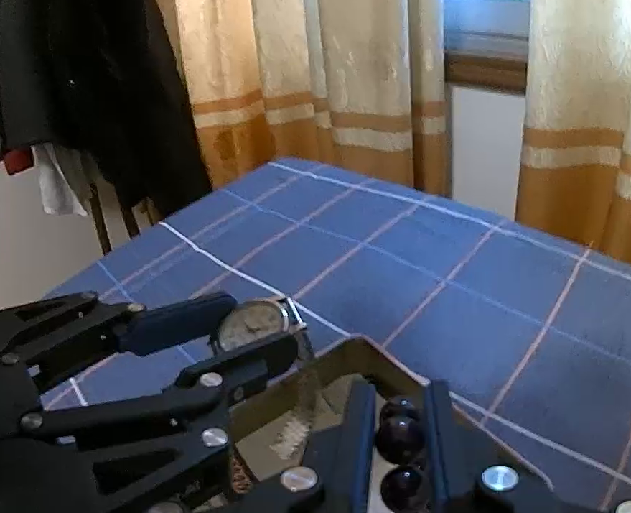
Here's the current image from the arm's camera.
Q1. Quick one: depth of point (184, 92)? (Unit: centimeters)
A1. It's 106.5 centimeters away.

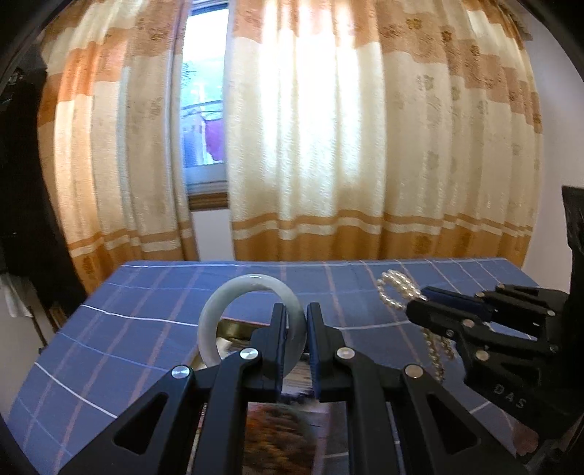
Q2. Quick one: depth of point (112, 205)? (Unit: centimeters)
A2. It's 68.1 centimeters away.

